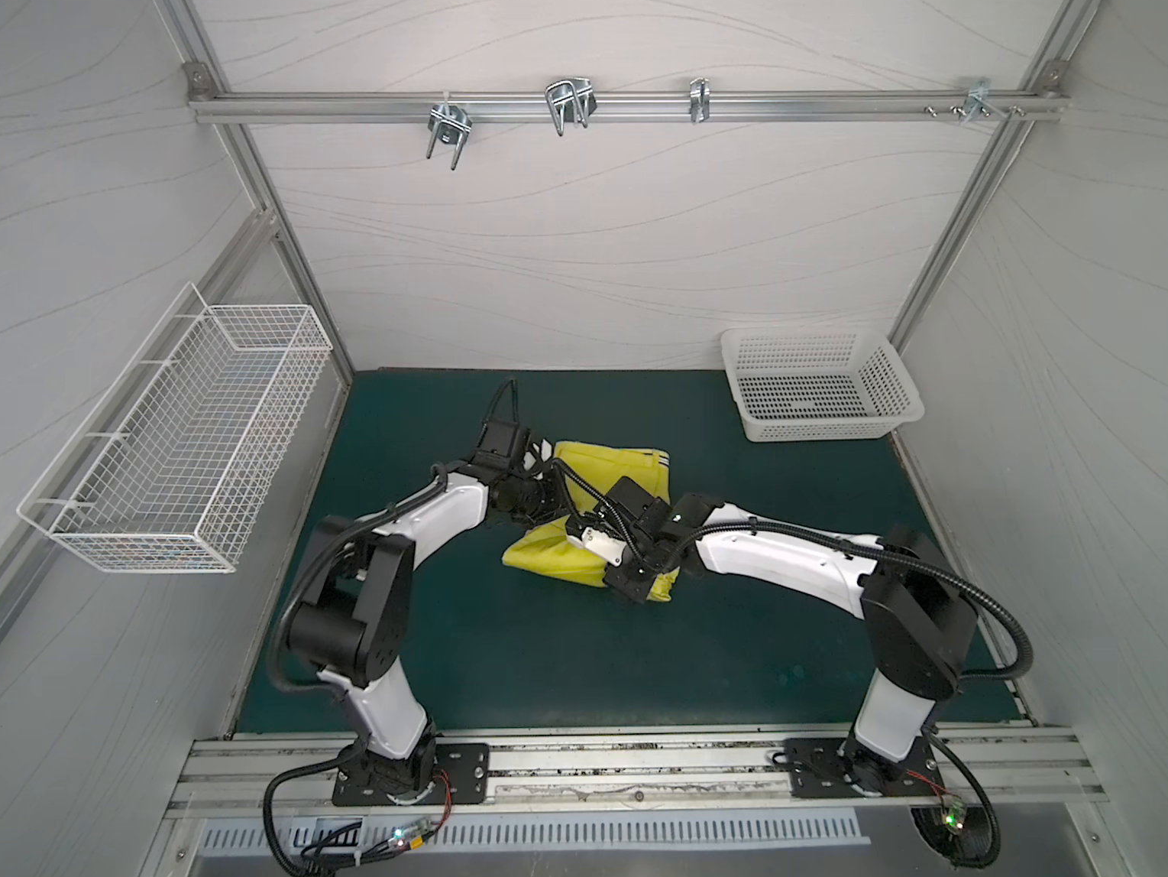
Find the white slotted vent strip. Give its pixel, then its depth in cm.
(576, 834), 71.6 cm
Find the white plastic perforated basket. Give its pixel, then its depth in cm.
(837, 383), 122.0 cm
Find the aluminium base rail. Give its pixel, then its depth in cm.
(532, 768), 76.5 cm
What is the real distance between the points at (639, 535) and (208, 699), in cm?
67.8
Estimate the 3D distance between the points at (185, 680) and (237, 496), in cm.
35.5
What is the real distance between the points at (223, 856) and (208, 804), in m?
0.070
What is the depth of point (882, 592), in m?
0.464
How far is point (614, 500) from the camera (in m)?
0.681
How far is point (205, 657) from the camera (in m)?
0.802
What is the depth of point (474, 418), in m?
0.775
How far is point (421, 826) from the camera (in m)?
0.704
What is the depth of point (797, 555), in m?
0.533
